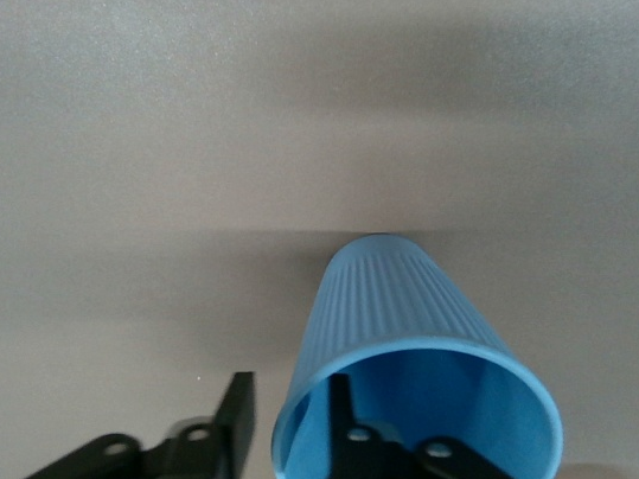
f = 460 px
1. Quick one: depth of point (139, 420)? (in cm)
26.0
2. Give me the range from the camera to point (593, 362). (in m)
0.245
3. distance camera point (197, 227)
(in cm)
21.6
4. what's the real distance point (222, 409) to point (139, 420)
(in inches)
6.2
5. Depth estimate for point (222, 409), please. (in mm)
134
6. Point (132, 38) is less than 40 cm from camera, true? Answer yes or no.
Yes.
